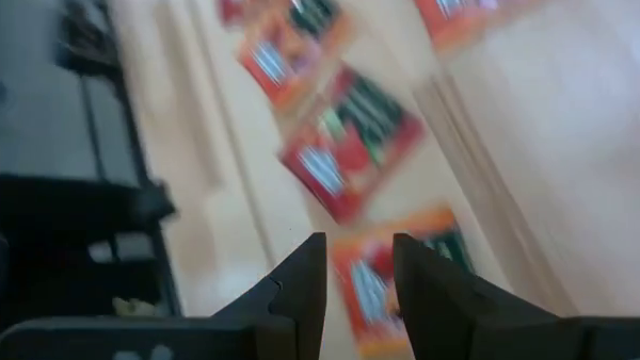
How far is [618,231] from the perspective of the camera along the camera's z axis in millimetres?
141

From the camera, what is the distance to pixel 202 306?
0.263 m

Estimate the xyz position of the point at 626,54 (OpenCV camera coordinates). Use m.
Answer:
(0.131, -0.054, 0.145)

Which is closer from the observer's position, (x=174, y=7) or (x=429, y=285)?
(x=429, y=285)

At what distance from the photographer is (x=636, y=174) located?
0.459 ft

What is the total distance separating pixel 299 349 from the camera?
0.061 meters

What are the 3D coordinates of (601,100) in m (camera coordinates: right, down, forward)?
(0.123, -0.035, 0.148)

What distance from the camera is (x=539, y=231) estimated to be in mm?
156

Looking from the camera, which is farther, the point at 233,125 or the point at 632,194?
the point at 233,125

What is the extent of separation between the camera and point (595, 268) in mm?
144

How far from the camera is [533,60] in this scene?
0.163 metres

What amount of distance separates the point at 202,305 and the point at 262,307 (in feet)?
0.752

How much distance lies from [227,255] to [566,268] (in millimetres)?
206

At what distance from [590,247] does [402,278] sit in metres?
0.108

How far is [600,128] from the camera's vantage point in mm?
147

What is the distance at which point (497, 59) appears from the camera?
17.1 centimetres

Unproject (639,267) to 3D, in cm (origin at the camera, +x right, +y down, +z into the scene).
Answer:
(13.0, 3.6, 13.7)

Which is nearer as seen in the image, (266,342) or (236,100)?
(266,342)

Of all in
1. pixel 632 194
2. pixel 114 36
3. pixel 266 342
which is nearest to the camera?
pixel 266 342

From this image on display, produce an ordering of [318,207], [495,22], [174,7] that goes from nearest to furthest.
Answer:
[495,22] < [318,207] < [174,7]

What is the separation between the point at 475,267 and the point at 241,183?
0.535 ft

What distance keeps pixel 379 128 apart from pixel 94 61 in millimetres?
284

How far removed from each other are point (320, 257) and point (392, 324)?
0.121 meters
